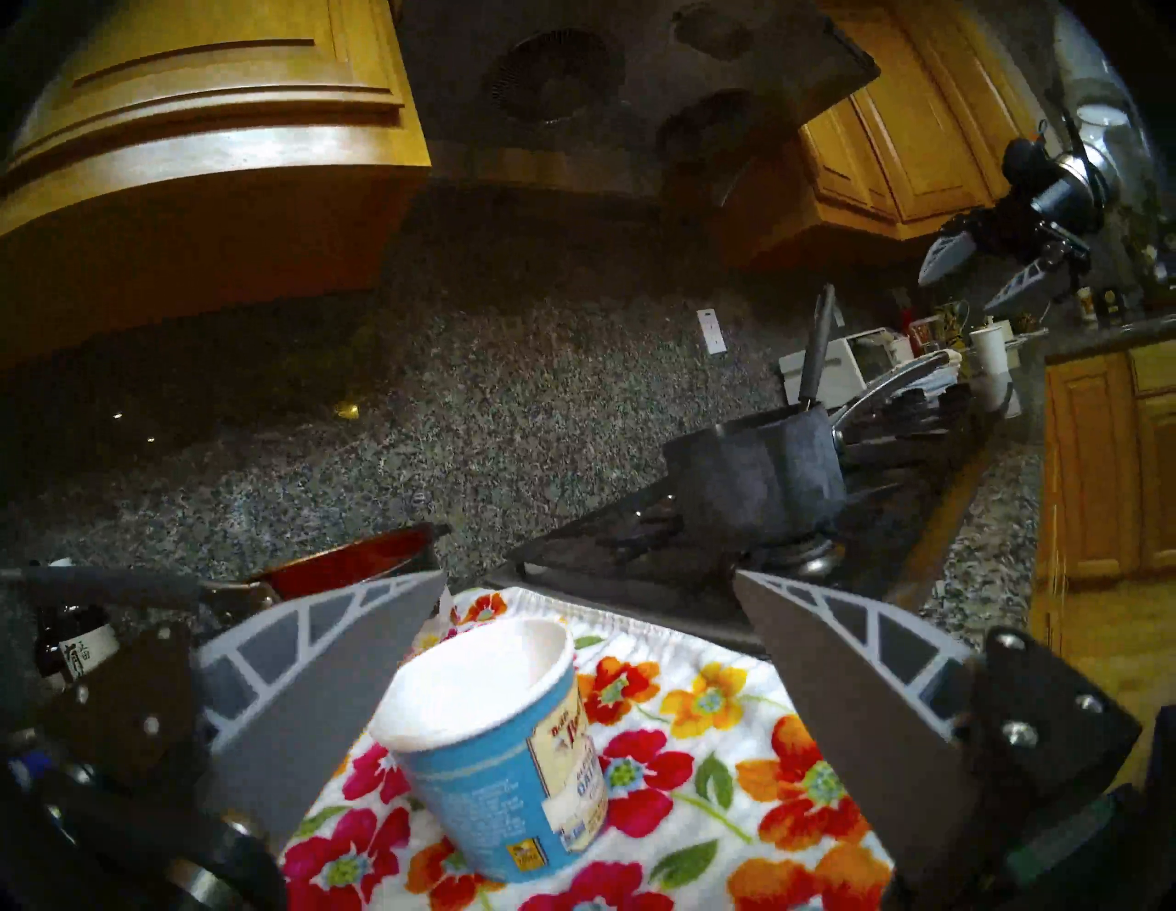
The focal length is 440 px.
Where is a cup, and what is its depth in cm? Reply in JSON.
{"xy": [503, 751], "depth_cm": 14.3}
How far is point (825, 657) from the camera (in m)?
0.075
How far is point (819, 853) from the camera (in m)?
0.123
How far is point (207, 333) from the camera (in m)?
0.494
